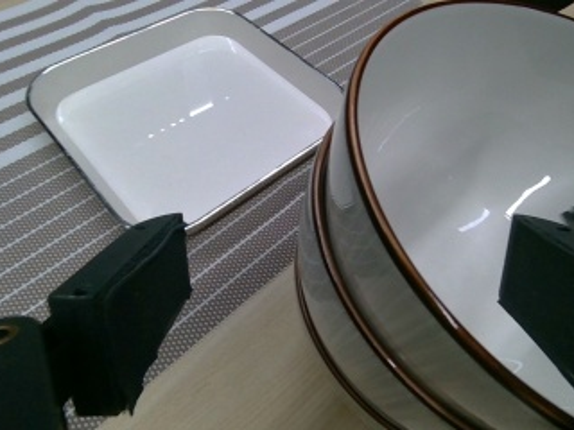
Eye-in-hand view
Prompt: Before I do anything, I need to know how wide the square white plate at pixel (185, 111) is.
Response: 15.0cm.

Prompt: Would you say the bowl at pixel (512, 115) or the square white plate at pixel (185, 111) is farther from the camera?
Response: The square white plate.

Prompt: Distance, the square white plate at pixel (185, 111) to the bowl at pixel (512, 115)?
Response: 18.9cm.

